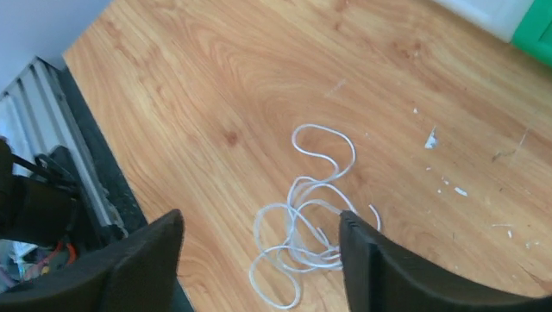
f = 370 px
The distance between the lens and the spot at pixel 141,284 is 0.10 m.
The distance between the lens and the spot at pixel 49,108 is 0.52 m.
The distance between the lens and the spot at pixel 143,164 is 0.39 m.
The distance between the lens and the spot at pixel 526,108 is 0.25 m.
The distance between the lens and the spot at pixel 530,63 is 0.26 m.
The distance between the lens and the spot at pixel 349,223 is 0.13 m.
